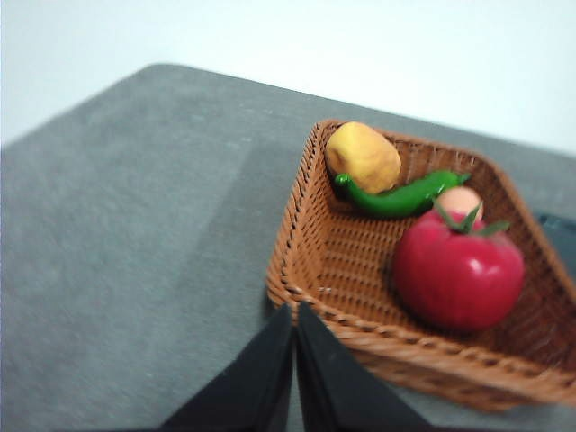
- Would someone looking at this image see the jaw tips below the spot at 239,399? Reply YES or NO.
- NO.
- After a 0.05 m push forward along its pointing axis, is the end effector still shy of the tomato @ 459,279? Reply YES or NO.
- YES
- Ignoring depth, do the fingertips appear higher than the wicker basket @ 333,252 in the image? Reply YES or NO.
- NO.
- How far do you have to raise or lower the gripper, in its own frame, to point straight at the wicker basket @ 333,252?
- Go 7.3 cm down.
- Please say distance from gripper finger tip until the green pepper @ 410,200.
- approx 28.4 cm
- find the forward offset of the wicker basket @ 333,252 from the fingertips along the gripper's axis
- About 19.6 cm along the axis.
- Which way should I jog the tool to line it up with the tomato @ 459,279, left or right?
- Right, that's it.
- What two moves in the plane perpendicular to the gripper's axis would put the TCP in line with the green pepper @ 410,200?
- Move 10.7 cm right and 4.9 cm down.
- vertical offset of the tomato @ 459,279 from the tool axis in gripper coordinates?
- It's 4.9 cm down in the gripper's frame.
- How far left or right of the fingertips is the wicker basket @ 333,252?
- 3.0 cm right, approximately.
